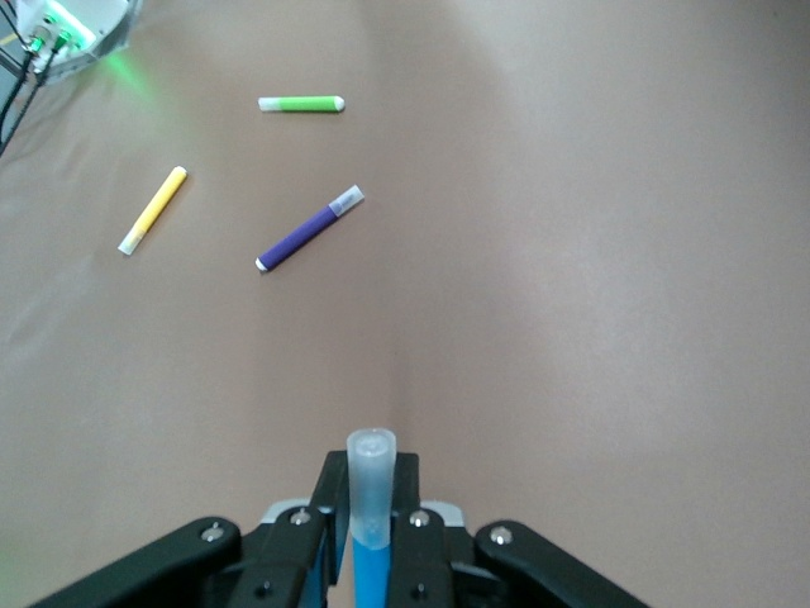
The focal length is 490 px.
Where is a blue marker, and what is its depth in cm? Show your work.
Position in the image: (327, 215)
Edges: (259, 267), (360, 190)
Size in the image = √((360 − 259)² + (267 − 190)²) = 127 px
True size ≈ 13.0 cm
Distance = focal length × true size ÷ size in the image = 490 × 13.0 ÷ 127 = 50.2 cm
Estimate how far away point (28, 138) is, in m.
0.87
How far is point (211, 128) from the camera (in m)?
0.67
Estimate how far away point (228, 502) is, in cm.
40.7
